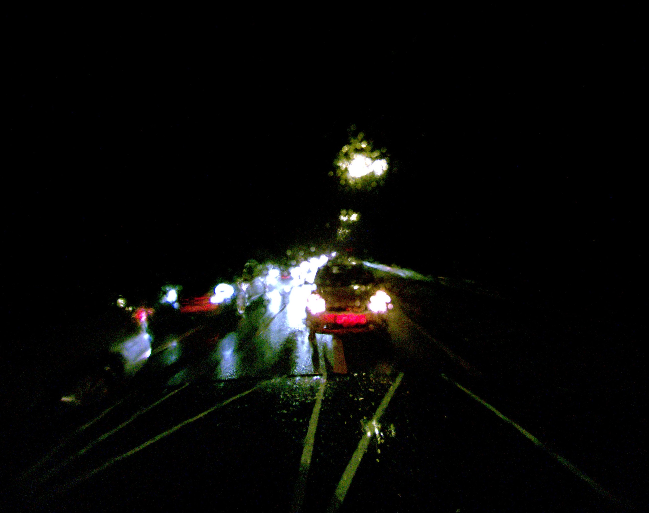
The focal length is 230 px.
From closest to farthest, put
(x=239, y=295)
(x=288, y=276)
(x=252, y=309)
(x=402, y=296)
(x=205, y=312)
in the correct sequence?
(x=205, y=312) → (x=239, y=295) → (x=252, y=309) → (x=402, y=296) → (x=288, y=276)

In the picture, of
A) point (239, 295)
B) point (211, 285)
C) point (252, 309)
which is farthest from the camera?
point (252, 309)

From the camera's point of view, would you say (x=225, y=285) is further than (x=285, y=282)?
No

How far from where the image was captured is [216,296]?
18.8 feet

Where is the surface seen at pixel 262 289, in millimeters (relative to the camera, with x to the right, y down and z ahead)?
(-2329, 1130, 8410)

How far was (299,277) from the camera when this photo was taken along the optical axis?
1386 cm

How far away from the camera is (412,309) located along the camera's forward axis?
22.2ft

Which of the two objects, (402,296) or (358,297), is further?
(402,296)

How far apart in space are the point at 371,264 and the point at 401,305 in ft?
43.4

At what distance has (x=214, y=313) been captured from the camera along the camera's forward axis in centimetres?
561

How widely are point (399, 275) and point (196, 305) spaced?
9249 millimetres

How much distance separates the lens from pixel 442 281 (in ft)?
23.7

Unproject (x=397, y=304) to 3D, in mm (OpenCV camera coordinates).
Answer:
(2429, 1515, 7656)

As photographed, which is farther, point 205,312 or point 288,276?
point 288,276

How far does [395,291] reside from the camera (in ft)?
32.9

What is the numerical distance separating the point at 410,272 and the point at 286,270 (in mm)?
7118

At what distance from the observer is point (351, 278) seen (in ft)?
19.9

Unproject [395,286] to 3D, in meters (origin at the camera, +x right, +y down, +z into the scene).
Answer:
(3.34, 1.32, 10.89)

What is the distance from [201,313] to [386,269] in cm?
1147

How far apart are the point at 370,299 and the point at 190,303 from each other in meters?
4.31

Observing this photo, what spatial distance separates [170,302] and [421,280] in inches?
333

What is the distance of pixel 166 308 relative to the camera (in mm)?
5435

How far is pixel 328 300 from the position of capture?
440 centimetres
